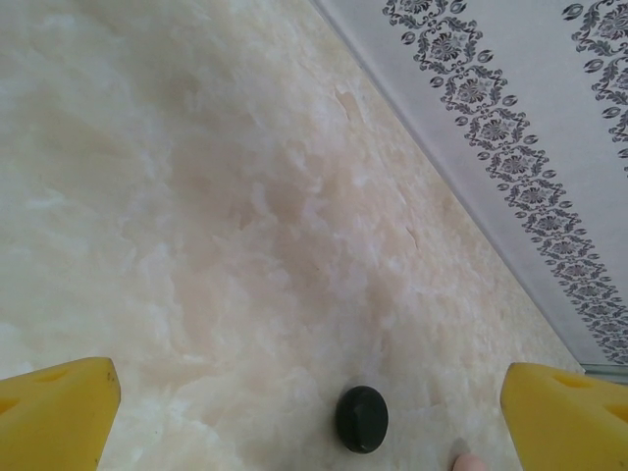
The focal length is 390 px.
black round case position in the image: (362, 419)
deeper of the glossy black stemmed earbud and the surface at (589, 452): not in this picture
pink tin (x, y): not in the image
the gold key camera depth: no gold key in view
